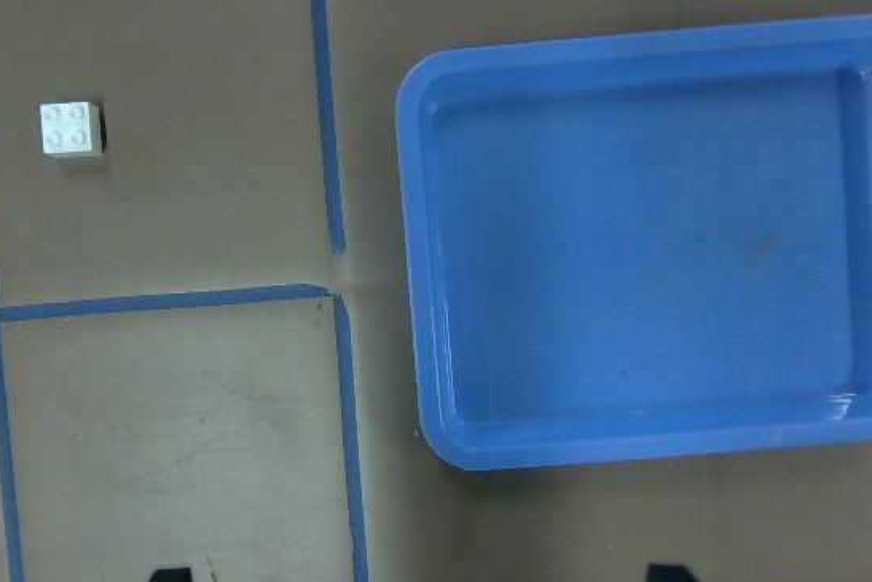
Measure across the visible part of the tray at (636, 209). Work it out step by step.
Real span ≈ 25.7 cm
Opposite edges: (631, 35), (663, 455)
Apparent span = sqrt((663 - 631)^2 + (455 - 35)^2) = 421 px
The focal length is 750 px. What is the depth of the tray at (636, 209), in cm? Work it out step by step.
Depth = focal length * real span / apparent span = 750 * 25.7 / 421 = 45.8 cm
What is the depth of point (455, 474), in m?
0.51
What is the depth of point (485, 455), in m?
0.46
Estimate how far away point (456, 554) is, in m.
0.51
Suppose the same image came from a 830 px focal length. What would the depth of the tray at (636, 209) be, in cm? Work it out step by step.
Depth = focal length * real span / apparent span = 830 * 25.7 / 421 = 50.7 cm
